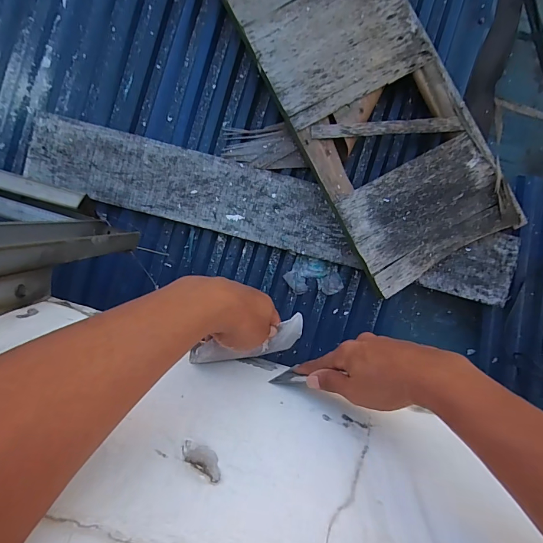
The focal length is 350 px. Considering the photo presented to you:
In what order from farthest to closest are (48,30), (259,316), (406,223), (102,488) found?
(48,30) > (406,223) > (259,316) > (102,488)

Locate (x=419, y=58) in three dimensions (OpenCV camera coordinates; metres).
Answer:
(0.378, -0.546, 0.907)

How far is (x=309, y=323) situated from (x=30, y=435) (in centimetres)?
87.5

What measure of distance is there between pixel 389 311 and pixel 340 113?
0.553m

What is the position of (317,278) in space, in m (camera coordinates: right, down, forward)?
(0.128, 0.019, 0.991)

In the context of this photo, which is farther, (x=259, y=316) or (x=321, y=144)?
(x=321, y=144)

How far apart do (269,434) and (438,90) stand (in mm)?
956

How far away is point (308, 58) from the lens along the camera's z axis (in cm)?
90.7

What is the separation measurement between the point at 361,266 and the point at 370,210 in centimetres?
15.2

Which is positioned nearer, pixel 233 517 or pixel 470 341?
pixel 233 517

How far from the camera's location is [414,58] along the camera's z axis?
0.907m

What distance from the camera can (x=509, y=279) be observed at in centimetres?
95.7

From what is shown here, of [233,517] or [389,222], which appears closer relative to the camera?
[233,517]

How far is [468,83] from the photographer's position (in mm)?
978

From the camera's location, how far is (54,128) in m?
0.949

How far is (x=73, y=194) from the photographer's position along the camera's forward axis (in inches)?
23.81

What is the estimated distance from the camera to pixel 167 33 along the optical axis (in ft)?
3.243

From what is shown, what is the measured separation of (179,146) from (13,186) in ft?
1.518

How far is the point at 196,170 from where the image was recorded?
3.148ft

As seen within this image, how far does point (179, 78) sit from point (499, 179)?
887 millimetres

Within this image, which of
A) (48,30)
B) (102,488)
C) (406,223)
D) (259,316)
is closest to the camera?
(102,488)

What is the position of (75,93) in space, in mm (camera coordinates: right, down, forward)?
(-551, -499, 995)

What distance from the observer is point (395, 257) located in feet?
2.958
